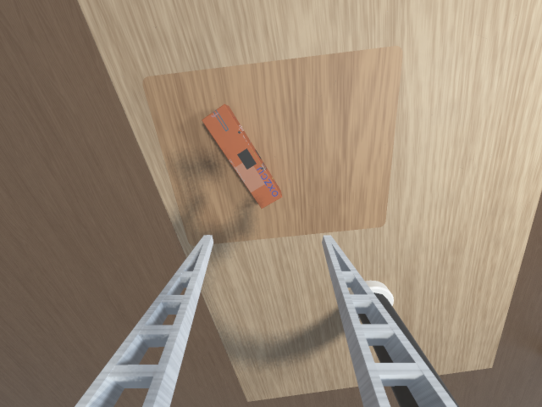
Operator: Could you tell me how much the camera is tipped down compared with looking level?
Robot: 69°
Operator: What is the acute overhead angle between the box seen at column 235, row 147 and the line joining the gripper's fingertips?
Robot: 58°
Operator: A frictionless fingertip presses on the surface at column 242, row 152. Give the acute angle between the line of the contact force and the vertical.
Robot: 0°
